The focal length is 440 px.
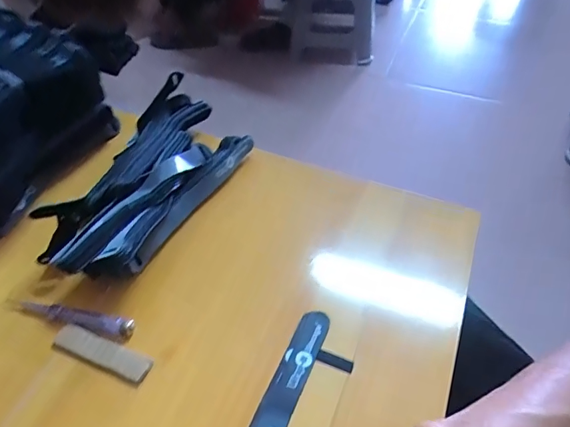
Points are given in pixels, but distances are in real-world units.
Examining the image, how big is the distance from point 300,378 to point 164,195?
21.3 centimetres

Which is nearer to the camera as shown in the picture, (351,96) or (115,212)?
(115,212)

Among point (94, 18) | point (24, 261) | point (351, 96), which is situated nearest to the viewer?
point (24, 261)

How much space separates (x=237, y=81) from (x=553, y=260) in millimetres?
1311

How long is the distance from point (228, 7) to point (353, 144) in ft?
2.130

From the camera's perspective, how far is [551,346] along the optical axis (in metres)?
1.639

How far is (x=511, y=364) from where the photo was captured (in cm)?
42.7

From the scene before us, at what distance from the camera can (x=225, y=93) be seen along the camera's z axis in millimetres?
1423

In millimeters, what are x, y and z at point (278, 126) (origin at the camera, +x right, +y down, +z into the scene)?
(-23, -315, 1588)

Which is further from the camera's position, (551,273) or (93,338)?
(551,273)

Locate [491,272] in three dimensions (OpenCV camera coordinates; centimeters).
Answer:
(79.5, 22.7, 168.7)

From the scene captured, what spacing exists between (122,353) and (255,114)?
1.259 meters

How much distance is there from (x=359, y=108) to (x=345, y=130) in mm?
119

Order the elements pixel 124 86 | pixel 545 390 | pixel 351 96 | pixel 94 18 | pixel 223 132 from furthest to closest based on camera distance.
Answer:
pixel 223 132 → pixel 351 96 → pixel 124 86 → pixel 94 18 → pixel 545 390

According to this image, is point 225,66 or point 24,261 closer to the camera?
point 24,261

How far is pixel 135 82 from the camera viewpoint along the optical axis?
1139 mm

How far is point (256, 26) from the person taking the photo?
1.429 meters

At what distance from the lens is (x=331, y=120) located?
154.8 centimetres

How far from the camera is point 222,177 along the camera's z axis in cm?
47.6

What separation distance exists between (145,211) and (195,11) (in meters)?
1.298

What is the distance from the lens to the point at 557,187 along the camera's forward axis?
126.9 cm

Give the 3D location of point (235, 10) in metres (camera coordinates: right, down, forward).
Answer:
(-0.157, -0.641, 1.387)

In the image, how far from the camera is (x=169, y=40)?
5.574 feet
